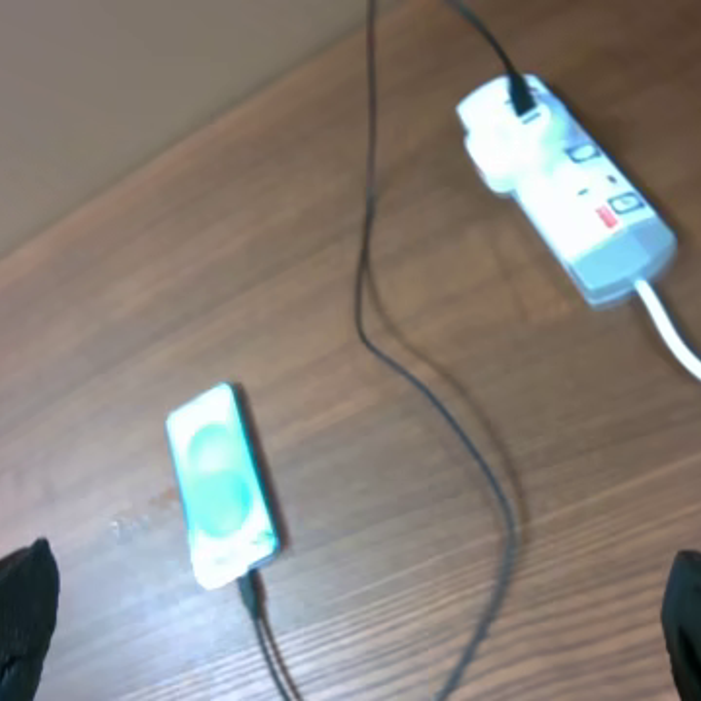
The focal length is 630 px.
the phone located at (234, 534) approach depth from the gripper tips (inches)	11
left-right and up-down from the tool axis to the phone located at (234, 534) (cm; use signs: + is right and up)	[-9, -24]
